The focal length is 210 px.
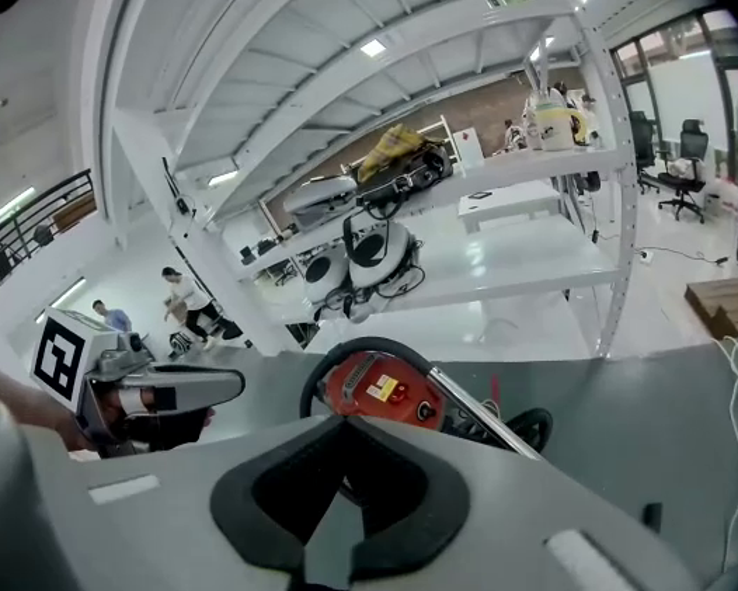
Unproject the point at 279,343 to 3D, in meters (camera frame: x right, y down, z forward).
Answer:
(-0.735, 0.394, 1.628)

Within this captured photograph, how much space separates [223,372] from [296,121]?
80.8cm

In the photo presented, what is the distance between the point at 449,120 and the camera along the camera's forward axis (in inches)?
152.16

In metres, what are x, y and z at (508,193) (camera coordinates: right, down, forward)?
(0.920, -0.672, 1.212)

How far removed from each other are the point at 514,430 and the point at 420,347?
885mm

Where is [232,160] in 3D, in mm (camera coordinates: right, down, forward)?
(-1078, -1118, 1360)

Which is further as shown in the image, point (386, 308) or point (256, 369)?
point (256, 369)

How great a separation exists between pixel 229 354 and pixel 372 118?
2.58 m

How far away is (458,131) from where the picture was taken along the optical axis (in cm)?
398.9

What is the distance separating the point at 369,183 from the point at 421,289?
0.47 meters

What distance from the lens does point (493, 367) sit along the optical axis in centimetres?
82.9

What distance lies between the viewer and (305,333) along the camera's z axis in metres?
1.99

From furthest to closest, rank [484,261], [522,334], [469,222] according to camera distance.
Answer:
[469,222] > [522,334] > [484,261]

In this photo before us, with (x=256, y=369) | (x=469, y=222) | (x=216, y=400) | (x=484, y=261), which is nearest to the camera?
(x=216, y=400)

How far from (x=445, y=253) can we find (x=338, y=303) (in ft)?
2.02

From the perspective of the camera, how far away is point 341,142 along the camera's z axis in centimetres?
111.7

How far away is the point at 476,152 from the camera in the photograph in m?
4.11

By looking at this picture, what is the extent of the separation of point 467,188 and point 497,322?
88.0 centimetres

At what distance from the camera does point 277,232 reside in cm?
168.3

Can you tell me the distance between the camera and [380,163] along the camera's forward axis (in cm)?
63.9

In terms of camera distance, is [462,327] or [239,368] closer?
[462,327]

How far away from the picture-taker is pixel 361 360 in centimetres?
53.0

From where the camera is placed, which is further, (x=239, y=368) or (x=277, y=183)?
(x=239, y=368)
